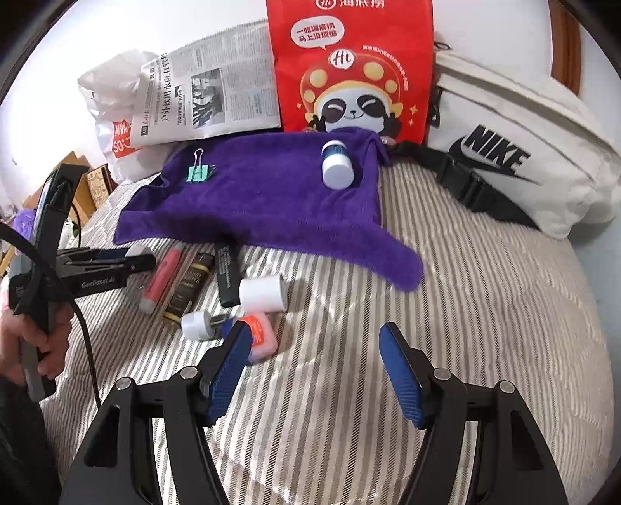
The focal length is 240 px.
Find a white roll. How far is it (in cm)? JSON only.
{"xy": [262, 291], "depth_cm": 16.8}
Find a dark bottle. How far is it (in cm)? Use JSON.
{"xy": [188, 287], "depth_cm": 19.5}
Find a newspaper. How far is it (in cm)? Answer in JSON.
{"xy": [205, 101], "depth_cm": 30.5}
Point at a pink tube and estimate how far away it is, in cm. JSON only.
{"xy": [161, 277], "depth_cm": 20.4}
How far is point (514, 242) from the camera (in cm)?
21.1
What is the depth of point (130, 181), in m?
0.40
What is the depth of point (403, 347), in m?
0.09
